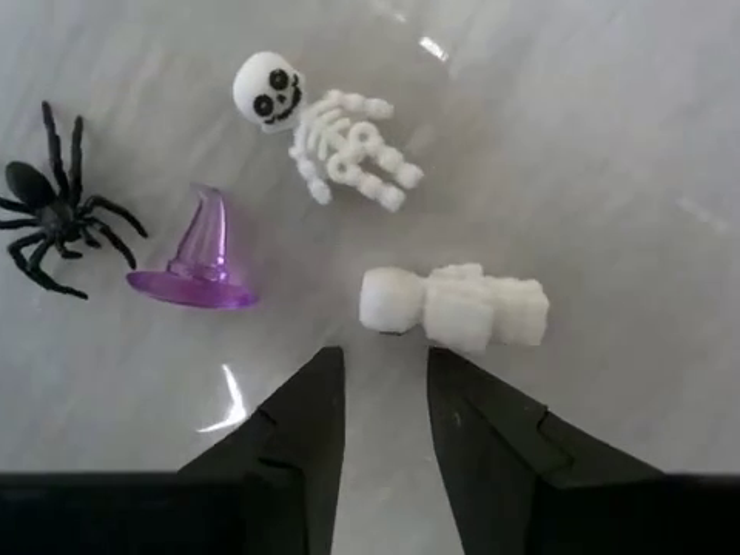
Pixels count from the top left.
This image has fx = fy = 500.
Q1. If I flick the black spider @ column 65, row 221 sideways toward whichever left-or-right border of the image is closest, does it go left or right?
A1. left

Q2. If the black spider @ column 65, row 221 slid into the white skeleton @ column 339, row 139, which way would the white skeleton @ column 339, row 139 get knocked from the camera's view, left or right?
A2. right

